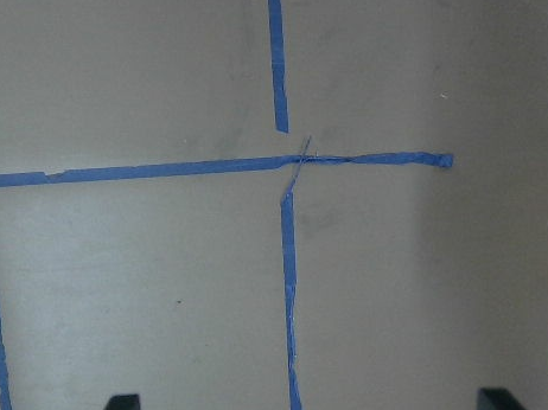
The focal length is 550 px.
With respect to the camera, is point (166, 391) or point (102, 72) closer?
point (102, 72)

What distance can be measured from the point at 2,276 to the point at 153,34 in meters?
0.230

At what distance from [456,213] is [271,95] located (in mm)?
179

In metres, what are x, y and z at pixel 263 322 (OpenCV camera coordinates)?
(-0.008, 0.098, 0.459)

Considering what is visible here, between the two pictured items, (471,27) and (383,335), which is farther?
(383,335)

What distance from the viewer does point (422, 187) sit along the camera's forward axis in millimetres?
450

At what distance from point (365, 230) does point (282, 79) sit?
5.46 inches

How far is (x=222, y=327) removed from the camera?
0.458 m

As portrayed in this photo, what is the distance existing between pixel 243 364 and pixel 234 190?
5.83 inches

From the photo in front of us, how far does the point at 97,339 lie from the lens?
1.492ft

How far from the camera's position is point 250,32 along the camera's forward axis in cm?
42.6

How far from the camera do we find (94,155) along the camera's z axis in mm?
434

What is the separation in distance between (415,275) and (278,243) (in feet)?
0.386

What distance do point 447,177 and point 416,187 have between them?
0.087 feet

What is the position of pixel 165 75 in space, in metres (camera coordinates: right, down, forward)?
(-0.085, -0.101, 0.428)

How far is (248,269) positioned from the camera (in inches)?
17.81

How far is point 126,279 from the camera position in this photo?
0.449 metres

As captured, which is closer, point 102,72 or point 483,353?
point 102,72

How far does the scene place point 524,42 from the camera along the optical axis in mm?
438

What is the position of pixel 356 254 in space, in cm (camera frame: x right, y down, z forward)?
(6.8, 4.1, 45.5)

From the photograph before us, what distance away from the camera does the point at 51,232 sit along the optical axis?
1.445ft
